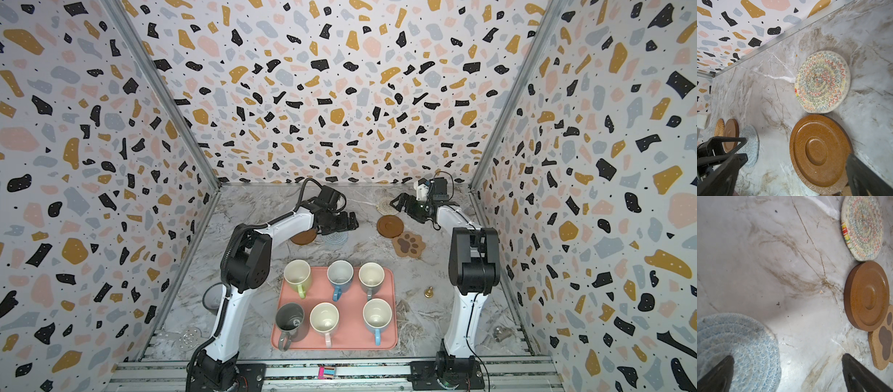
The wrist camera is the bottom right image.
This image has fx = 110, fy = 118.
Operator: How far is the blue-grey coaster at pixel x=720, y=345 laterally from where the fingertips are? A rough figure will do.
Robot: Left: 6 cm
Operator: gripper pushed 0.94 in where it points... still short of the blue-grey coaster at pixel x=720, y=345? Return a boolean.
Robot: False
